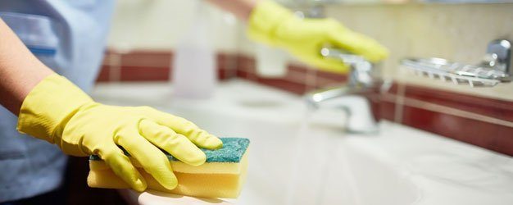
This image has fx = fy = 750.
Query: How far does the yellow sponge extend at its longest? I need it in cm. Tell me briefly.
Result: About 16.3 centimetres, I think.
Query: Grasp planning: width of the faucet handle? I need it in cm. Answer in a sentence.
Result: I'd estimate 4.4 centimetres.
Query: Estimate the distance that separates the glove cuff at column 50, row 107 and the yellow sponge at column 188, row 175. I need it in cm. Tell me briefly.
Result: Around 17.9 centimetres.
